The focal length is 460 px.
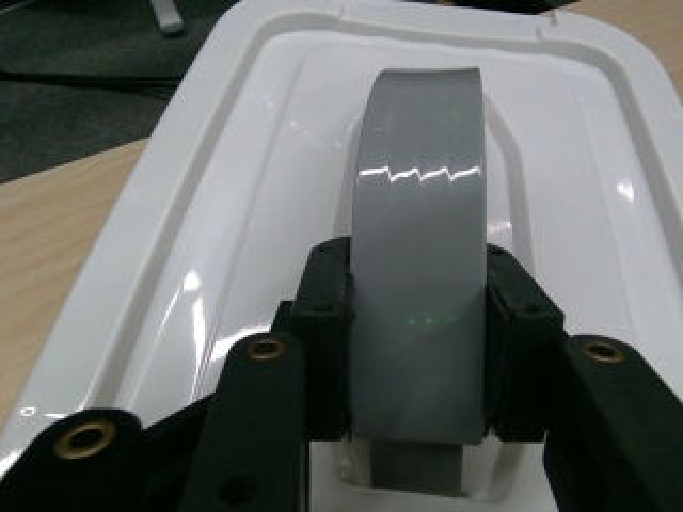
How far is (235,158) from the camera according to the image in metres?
0.206

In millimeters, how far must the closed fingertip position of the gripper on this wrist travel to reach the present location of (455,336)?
23

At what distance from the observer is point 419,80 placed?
0.132 metres

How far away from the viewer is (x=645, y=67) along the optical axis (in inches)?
8.93

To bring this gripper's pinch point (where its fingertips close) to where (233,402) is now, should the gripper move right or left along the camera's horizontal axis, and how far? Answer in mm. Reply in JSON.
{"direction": "left", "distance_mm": 30}

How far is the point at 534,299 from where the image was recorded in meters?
0.083

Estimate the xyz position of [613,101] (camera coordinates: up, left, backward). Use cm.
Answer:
(7.9, -13.9, -22.7)

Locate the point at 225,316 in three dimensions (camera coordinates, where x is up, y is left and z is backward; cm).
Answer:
(-2.2, 4.2, -16.9)

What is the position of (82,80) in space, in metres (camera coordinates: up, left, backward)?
(0.503, 0.738, -1.356)

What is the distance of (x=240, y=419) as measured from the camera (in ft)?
0.197

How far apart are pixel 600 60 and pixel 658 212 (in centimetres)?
9.5

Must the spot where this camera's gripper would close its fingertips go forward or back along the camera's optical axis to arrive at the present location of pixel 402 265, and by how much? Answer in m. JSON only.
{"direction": "back", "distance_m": 0.018}

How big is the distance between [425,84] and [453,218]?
5.4cm

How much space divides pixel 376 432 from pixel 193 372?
8.1 cm

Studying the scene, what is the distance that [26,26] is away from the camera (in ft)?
4.908

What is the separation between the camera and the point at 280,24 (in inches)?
9.68

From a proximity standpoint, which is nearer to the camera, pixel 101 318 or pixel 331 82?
pixel 101 318

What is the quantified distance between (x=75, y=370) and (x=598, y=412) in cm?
13.3

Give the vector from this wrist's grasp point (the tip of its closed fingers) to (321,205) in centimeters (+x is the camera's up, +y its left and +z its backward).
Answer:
(2.8, 2.4, -8.1)

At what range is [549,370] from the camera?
7.8cm

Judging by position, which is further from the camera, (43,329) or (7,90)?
(7,90)

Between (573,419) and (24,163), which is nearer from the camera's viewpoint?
(573,419)

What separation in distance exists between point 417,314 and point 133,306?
0.359ft

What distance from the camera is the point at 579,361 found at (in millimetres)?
70

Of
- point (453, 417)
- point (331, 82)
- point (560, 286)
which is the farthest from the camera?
point (331, 82)

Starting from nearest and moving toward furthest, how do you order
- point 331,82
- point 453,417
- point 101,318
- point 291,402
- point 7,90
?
point 291,402
point 453,417
point 101,318
point 331,82
point 7,90

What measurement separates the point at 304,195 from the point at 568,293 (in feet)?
0.372
